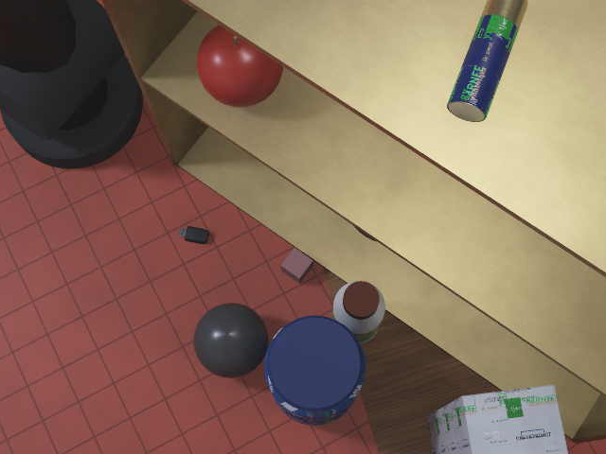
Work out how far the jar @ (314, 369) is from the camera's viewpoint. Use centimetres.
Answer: Approx. 66.8 cm
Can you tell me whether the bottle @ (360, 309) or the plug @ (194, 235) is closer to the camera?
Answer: The bottle
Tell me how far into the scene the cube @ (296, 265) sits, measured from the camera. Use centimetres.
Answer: Approx. 80.1 cm
